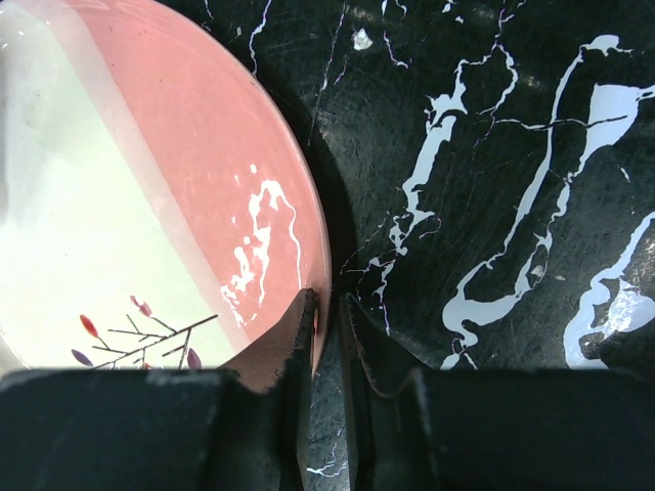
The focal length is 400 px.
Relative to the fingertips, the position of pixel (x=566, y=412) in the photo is lower.
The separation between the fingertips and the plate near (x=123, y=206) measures 0.096 m.
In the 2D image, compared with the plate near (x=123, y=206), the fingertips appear lower.
